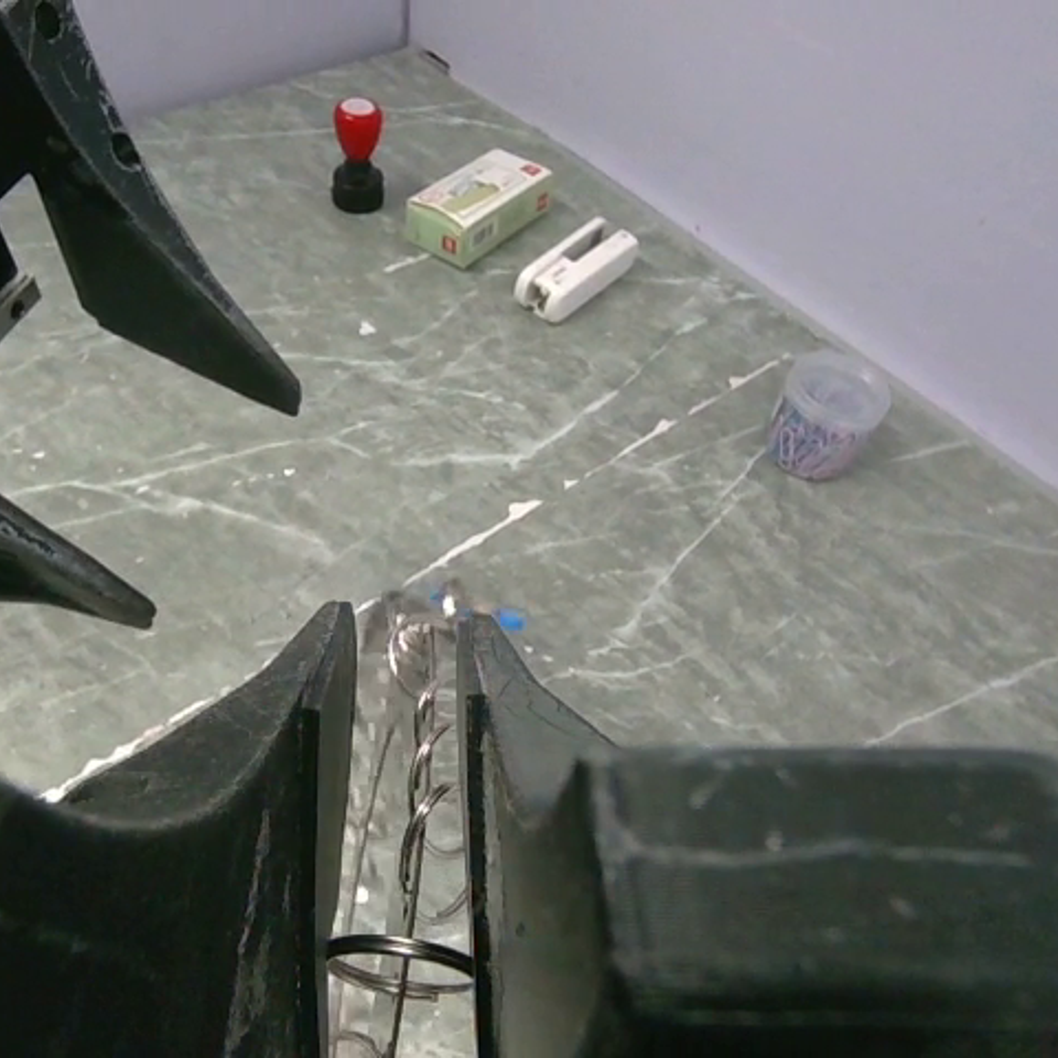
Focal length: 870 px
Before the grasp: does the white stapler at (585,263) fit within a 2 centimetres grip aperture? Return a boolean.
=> false
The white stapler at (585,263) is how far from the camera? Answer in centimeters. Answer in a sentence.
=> The camera is 60.6 centimetres from the white stapler at (585,263).
